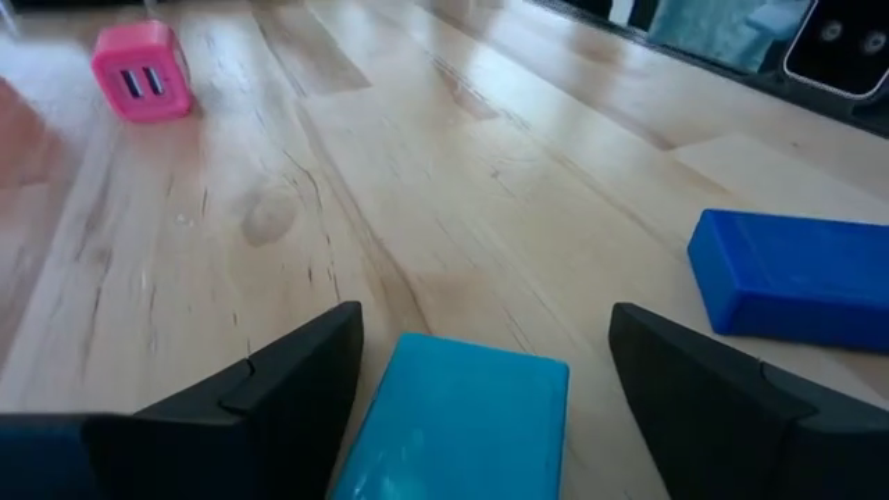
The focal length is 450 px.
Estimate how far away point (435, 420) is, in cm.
7.8
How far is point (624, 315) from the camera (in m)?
0.100
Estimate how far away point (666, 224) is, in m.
0.147
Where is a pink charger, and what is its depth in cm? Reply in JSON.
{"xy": [140, 67], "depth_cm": 18.2}
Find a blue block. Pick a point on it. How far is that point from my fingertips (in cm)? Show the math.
Where the fingertips would meet: at (488, 332), depth ≈ 11.0 cm
Blue block: at (461, 436), depth ≈ 7.6 cm
Ahead = object depth - fingertip depth = 7.6 - 11.0 = -3.4 cm
Right of the fingertips ≈ -0.8 cm
Down from the fingertips ≈ 1.2 cm
Total distance = √(ahead² + right² + down²) = √((-3.4)² + (-0.8)² + 1.2²) = 3.7 cm
